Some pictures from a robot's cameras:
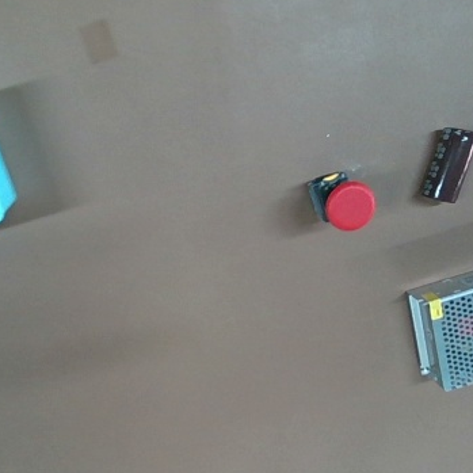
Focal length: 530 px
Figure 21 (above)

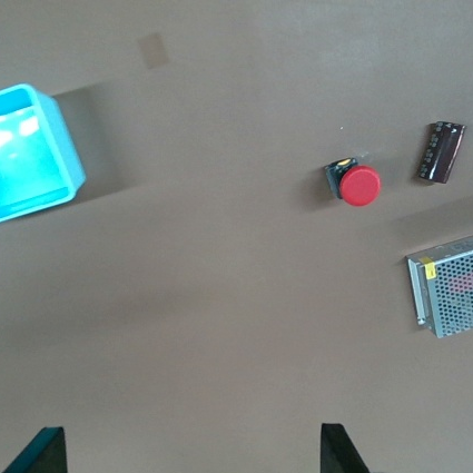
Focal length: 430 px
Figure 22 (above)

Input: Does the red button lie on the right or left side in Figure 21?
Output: Right
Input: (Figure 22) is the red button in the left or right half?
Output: Right
